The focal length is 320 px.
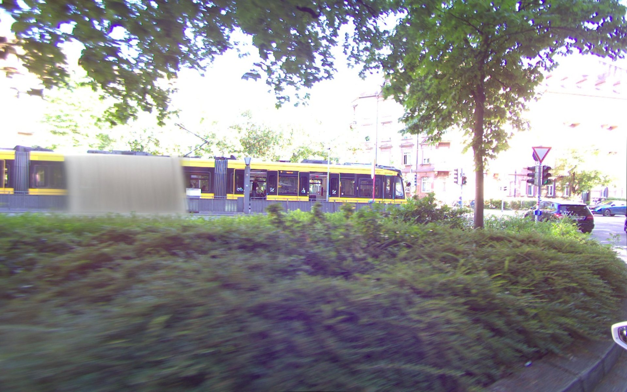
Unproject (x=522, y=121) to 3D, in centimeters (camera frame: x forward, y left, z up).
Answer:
(924, -592, 212)

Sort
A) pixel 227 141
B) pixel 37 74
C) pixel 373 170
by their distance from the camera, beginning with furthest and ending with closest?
1. pixel 227 141
2. pixel 373 170
3. pixel 37 74

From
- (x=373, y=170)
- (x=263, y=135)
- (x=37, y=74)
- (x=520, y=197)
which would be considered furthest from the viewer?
(x=520, y=197)

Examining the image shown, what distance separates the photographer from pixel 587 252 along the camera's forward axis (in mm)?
4492

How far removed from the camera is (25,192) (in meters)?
16.7

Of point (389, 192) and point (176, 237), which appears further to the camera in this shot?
point (389, 192)

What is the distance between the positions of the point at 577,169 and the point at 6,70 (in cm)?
5134

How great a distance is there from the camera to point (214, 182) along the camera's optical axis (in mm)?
20394

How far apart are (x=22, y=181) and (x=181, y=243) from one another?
2121cm

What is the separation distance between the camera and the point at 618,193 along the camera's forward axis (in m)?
46.9

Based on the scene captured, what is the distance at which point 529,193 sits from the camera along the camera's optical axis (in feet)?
145

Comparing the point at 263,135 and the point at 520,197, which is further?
the point at 520,197

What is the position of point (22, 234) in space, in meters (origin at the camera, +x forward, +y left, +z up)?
(4.52, 4.12, -0.48)

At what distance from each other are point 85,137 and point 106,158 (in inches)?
899

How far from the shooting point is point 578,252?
13.0 ft

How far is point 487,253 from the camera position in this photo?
4.37m

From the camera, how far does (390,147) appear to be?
47.8m

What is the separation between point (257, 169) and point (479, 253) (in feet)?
59.4

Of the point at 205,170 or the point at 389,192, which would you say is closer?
the point at 205,170

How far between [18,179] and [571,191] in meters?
55.0

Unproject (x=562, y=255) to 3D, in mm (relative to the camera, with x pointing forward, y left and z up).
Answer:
(4073, -3118, -702)

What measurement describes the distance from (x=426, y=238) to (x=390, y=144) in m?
44.3

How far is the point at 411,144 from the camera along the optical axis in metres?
45.5
